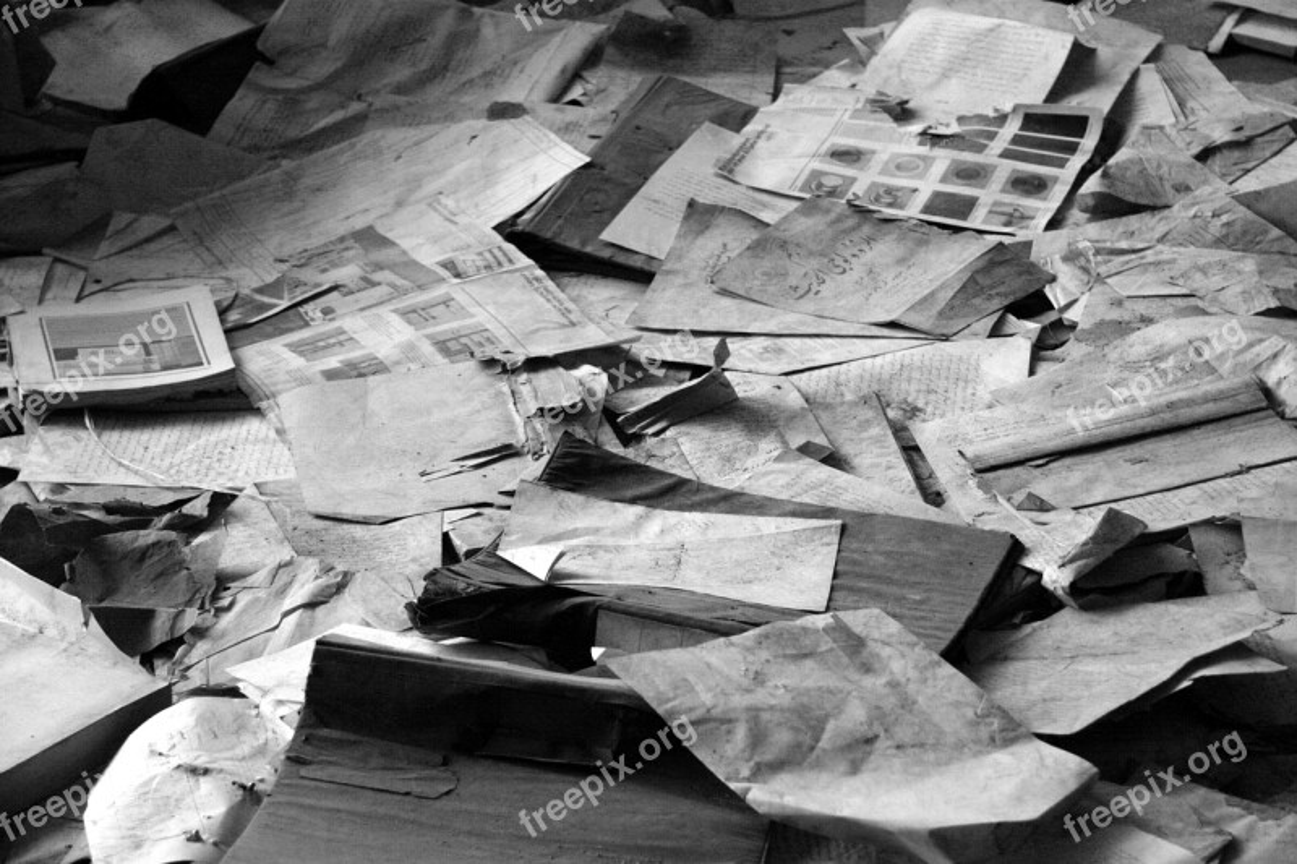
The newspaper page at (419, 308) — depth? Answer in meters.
1.84m
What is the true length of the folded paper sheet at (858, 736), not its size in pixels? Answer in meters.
0.28m
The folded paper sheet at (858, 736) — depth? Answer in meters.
1.22m
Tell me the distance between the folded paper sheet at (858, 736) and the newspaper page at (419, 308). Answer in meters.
0.75m
